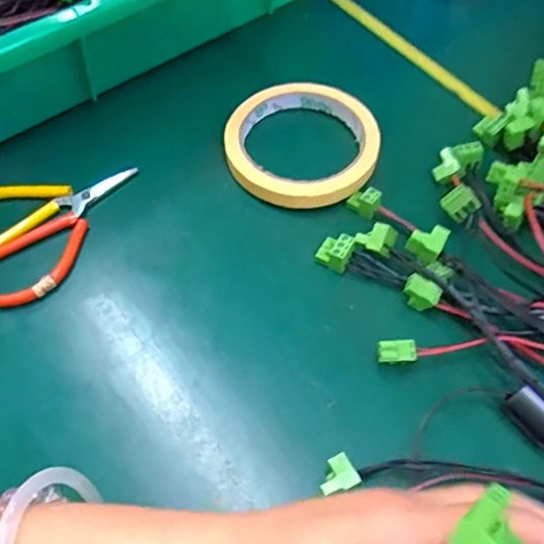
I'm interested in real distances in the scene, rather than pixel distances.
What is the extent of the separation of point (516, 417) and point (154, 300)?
0.196 metres

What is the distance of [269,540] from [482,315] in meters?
0.198

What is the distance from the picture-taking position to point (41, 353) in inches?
12.78

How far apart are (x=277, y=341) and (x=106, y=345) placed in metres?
0.089

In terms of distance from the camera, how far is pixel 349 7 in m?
0.476

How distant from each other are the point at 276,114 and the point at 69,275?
172 mm

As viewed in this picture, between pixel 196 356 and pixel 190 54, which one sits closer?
pixel 196 356

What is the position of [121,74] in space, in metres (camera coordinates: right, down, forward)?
(-0.100, -0.131, 0.414)

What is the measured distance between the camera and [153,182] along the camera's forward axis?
0.385 metres

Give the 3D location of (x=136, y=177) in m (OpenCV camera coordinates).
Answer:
(-0.083, -0.058, 0.384)

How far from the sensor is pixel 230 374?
1.054 ft

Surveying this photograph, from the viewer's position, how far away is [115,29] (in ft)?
1.216

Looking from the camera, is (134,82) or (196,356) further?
(134,82)

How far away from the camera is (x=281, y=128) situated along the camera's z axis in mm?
420

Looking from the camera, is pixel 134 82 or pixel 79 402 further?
pixel 134 82

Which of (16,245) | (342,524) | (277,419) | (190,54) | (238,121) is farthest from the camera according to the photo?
(190,54)

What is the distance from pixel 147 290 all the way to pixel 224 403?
78 mm

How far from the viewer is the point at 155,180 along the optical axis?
0.385 m

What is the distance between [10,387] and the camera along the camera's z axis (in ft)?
1.035

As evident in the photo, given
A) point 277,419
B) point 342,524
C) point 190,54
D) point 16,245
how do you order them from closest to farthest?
point 342,524 < point 277,419 < point 16,245 < point 190,54

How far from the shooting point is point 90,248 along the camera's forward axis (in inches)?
14.01

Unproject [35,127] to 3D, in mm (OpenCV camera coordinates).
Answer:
(-152, -93, 400)

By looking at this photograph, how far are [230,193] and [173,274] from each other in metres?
0.064
